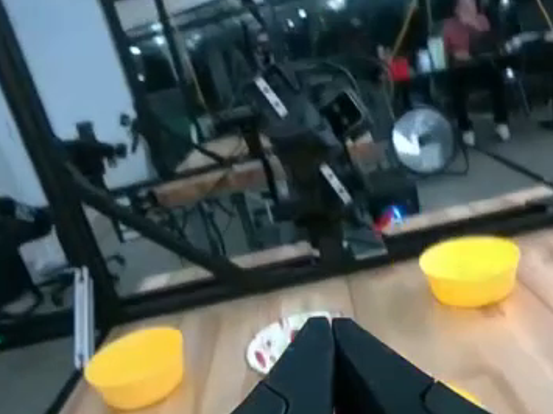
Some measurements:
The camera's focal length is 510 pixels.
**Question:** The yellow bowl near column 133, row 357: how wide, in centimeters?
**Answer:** About 11 cm

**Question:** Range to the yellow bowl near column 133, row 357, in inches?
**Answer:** About 25 in

